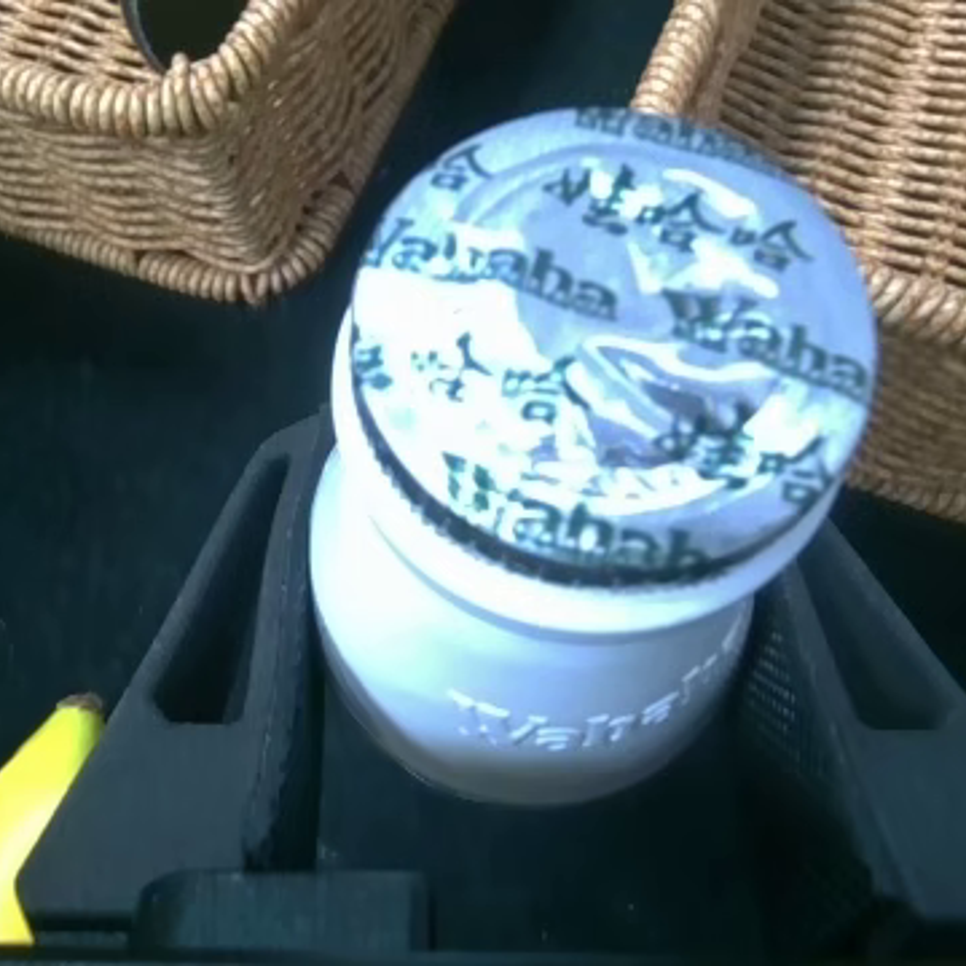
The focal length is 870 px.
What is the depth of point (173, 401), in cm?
20.3
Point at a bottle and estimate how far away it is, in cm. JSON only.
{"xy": [605, 350], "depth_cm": 6.2}
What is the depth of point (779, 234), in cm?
6.7
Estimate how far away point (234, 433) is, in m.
0.20
